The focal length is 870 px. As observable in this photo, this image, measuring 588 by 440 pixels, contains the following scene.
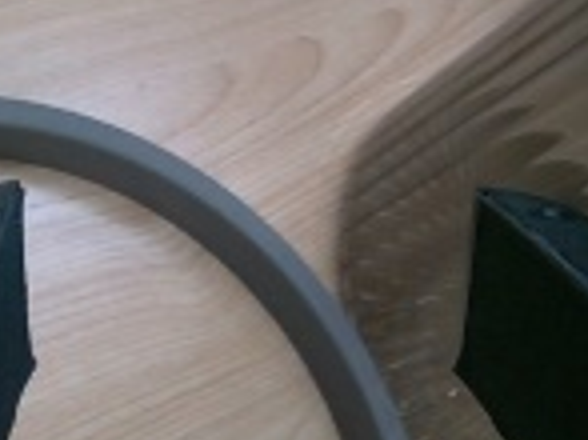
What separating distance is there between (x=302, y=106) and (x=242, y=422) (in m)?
0.105

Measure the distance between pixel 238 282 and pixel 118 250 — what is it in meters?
0.036

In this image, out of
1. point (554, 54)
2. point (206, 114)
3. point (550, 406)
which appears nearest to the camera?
point (550, 406)

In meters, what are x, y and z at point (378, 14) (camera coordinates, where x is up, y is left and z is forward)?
(0.074, -0.029, 0.318)

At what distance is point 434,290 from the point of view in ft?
0.758

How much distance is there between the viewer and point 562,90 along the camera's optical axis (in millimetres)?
213

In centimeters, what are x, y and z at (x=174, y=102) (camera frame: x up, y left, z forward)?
(3.4, 3.5, 24.6)

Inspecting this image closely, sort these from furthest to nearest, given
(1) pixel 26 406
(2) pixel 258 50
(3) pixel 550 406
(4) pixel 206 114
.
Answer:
(2) pixel 258 50 → (4) pixel 206 114 → (1) pixel 26 406 → (3) pixel 550 406

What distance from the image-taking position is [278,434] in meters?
0.226

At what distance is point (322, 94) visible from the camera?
285 mm

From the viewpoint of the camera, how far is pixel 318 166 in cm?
27.1

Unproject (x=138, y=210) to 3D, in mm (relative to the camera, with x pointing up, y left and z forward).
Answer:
(3, 41, 225)

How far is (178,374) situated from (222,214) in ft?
0.138

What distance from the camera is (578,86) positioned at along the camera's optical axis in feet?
0.688

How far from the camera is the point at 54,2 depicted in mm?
233

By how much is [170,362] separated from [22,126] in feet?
0.224

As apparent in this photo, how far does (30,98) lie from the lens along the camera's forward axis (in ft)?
0.713

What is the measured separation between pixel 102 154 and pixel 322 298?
7.0 cm

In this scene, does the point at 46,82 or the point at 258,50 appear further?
the point at 258,50

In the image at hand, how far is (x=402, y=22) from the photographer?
1.068ft

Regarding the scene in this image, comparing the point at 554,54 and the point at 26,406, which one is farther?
the point at 554,54

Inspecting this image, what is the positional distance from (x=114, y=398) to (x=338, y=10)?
16.5 cm

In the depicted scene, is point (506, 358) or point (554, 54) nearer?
point (506, 358)
